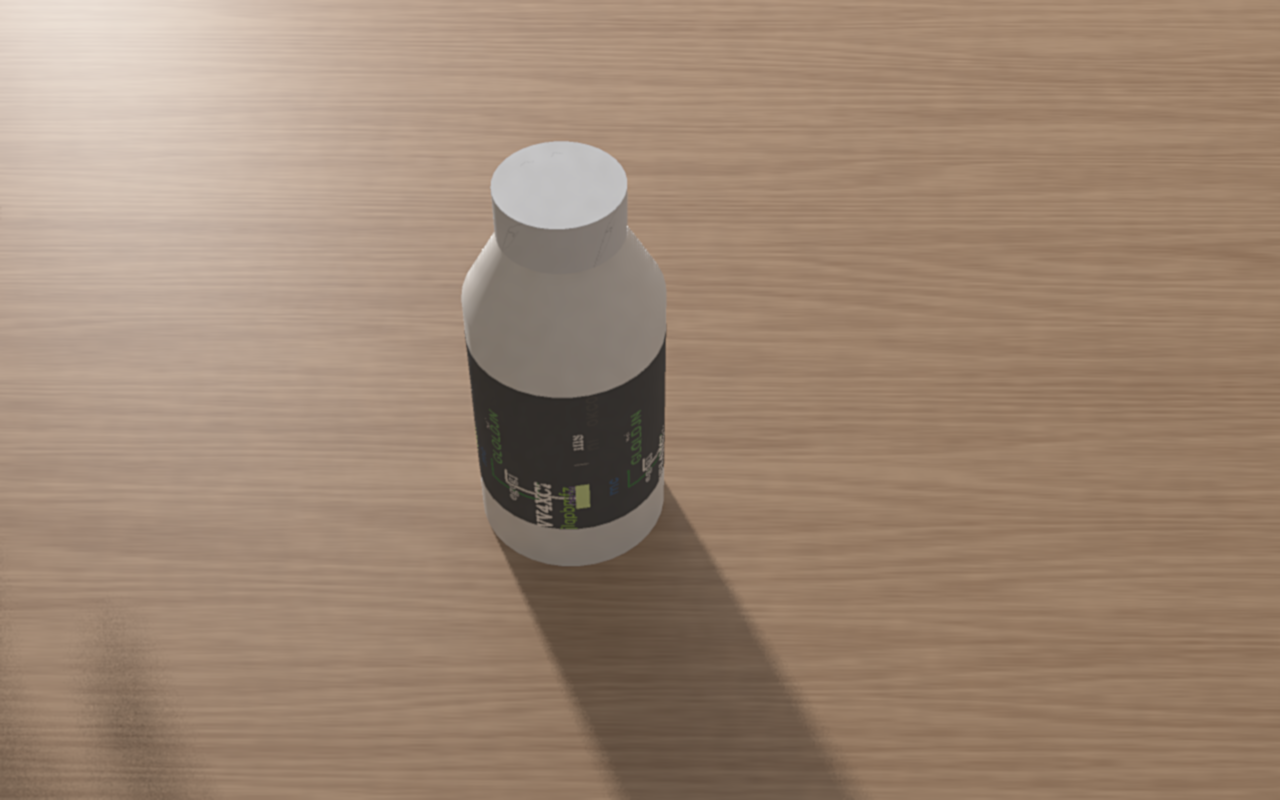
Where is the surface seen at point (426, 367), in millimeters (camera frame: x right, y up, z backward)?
(-61, 9, -477)

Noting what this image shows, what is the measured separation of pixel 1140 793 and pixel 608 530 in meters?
0.140

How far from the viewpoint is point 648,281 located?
0.383 metres

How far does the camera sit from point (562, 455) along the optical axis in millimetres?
397

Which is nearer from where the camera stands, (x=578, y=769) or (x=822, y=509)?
(x=578, y=769)

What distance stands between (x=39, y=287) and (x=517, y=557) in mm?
179

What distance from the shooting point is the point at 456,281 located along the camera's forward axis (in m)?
0.501

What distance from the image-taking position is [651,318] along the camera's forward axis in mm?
382

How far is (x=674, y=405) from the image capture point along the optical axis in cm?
46.7

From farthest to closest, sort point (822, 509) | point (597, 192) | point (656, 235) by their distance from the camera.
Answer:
point (656, 235), point (822, 509), point (597, 192)

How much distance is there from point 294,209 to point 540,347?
0.590 feet

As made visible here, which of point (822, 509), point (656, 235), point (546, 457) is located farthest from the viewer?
point (656, 235)

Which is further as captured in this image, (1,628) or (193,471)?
(193,471)

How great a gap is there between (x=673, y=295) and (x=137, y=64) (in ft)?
0.711

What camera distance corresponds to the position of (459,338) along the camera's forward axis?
1.591ft

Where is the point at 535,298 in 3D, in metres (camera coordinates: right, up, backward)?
(-0.023, 0.022, -0.370)

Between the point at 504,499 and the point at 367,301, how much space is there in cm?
10.5

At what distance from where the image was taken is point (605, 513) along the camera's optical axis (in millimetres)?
415

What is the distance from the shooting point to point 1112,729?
395mm

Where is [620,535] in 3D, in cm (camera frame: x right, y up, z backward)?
(-0.5, -3.4, -42.5)

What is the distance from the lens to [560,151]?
375 mm

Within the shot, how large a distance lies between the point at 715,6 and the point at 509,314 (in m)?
0.263

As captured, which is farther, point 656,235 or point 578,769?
point 656,235
